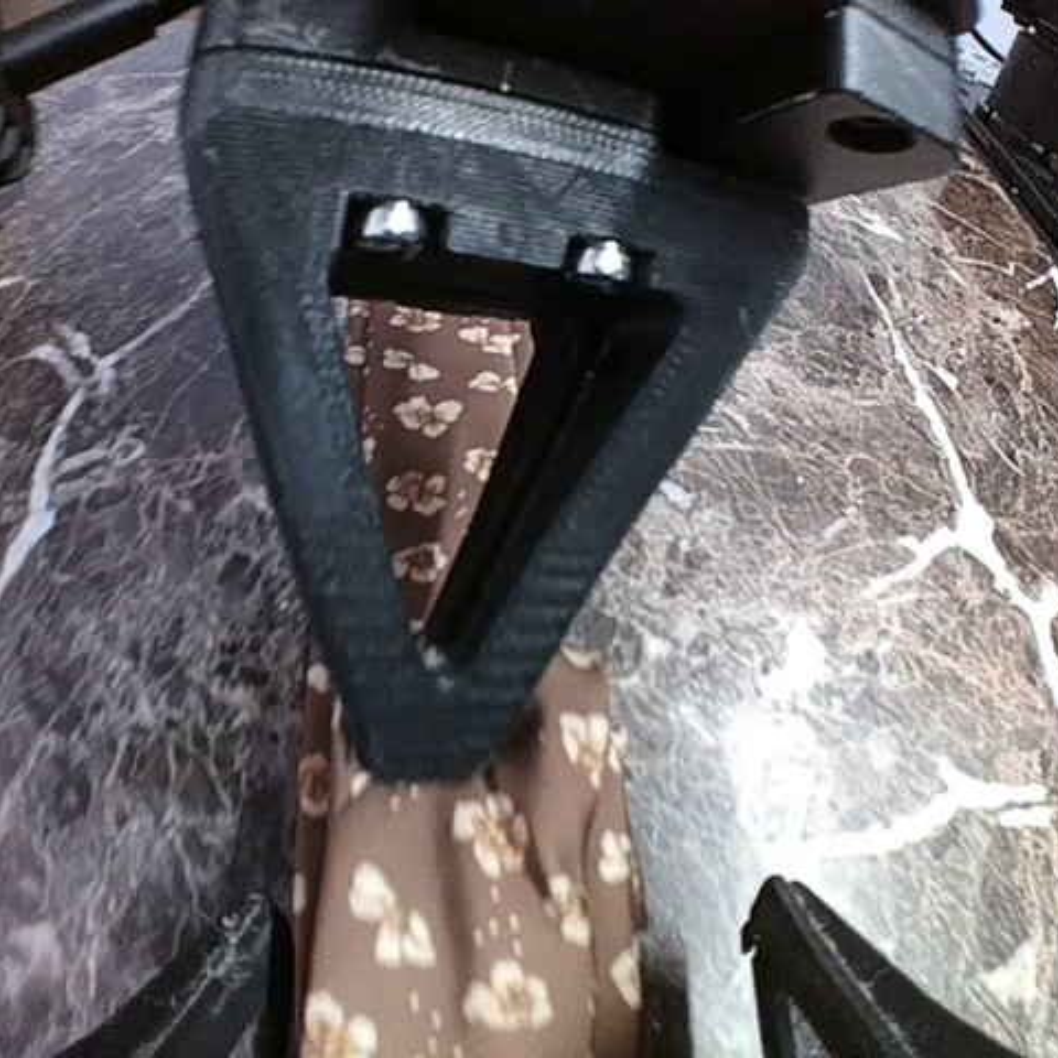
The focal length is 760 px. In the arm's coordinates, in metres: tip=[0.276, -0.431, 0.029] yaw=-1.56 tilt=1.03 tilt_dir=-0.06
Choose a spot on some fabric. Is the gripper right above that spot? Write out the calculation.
Fabric: at (483, 884)
Spot straight below the gripper: (524, 933)
Gap right in the picture ≈ -0.007 m
Gap up in the picture ≈ 0.005 m
Picture right, in the arm's axes = (cos(yaw), sin(yaw)) = (cos(-1.56), sin(-1.56)) = (0.011, -1.000)
Picture up, in the arm's axes = (-sin(yaw), cos(yaw)) = (1.000, 0.011)
Move = gap right × picture right + gap up × picture up = -0.007 × (0.011, -1.000) + 0.005 × (1.000, 0.011) = (0.005, 0.007) m
Goal = tip + move = (0.276, -0.431) + (0.005, 0.007) = (0.281, -0.424) m
Distance to move = √(0.005² + 0.007²) = 0.009 m
Lined up (within 0.02 m)? 0.009 < 0.02, so yes
